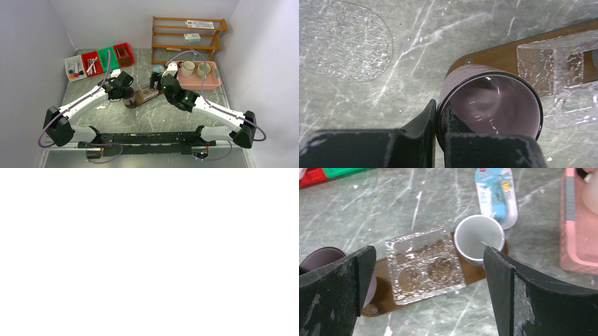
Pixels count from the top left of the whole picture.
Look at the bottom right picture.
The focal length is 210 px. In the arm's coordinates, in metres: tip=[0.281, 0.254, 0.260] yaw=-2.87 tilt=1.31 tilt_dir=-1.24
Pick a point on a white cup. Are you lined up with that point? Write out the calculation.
White cup: pixel (479, 237)
Where the gripper would land, going straight down: (455, 284)
Gap right in the picture ≈ 0.037 m
Gap up in the picture ≈ 0.084 m
Picture right, in the arm's axes = (cos(yaw), sin(yaw)) = (cos(-2.87), sin(-2.87)) = (-0.963, -0.268)
Picture up, in the arm's axes = (-sin(yaw), cos(yaw)) = (0.268, -0.963)
Move = gap right × picture right + gap up × picture up = 0.037 × (-0.963, -0.268) + 0.084 × (0.268, -0.963) = (-0.013, -0.091) m
New position = tip + move = (0.281, 0.254) + (-0.013, -0.091) = (0.268, 0.163) m
Length of the move = √((-0.013)² + (-0.091)²) = 0.092 m
Lined up (within 0.02 m)? 0.092 ≥ 0.02, so no
